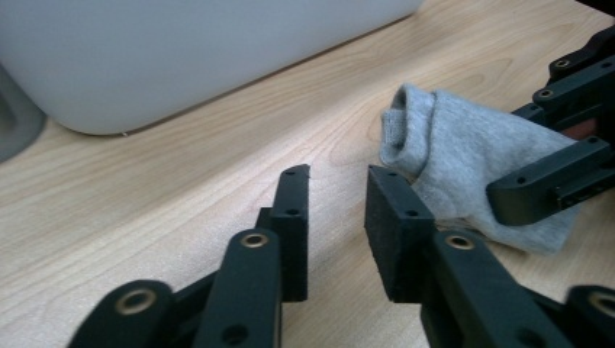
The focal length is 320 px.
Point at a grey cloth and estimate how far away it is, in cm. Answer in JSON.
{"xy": [456, 144], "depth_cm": 10.8}
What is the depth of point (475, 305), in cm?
5.0
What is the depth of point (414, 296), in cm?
7.4
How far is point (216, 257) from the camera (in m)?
0.117
